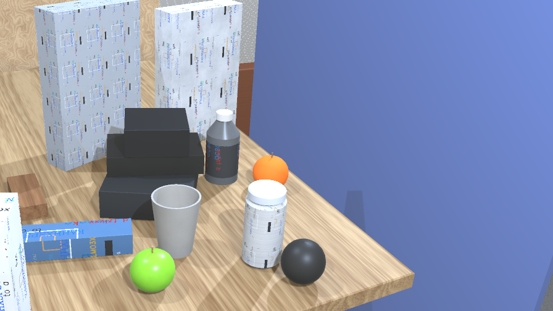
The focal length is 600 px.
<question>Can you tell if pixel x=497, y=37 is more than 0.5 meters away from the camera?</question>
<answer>yes</answer>
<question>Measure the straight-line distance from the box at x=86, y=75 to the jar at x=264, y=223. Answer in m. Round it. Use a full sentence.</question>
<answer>The segment joining the box at x=86, y=75 and the jar at x=264, y=223 has a length of 0.47 meters.</answer>
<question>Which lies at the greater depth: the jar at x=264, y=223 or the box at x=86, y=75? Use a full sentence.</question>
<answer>Out of the jar at x=264, y=223 and the box at x=86, y=75, the one further from the camera is the box.</answer>
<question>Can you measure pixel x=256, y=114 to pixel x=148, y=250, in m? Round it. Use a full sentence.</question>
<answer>In the real scene, pixel x=256, y=114 and pixel x=148, y=250 are separated by 1.26 meters, point to point.</answer>
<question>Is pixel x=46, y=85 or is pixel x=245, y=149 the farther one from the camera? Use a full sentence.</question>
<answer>In terms of distance to the camera, between pixel x=46, y=85 and pixel x=245, y=149 the larger belongs to pixel x=245, y=149.</answer>
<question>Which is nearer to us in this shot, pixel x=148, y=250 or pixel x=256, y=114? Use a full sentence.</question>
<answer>Of the two, pixel x=148, y=250 and pixel x=256, y=114, the one nearest the camera is pixel x=148, y=250.</answer>
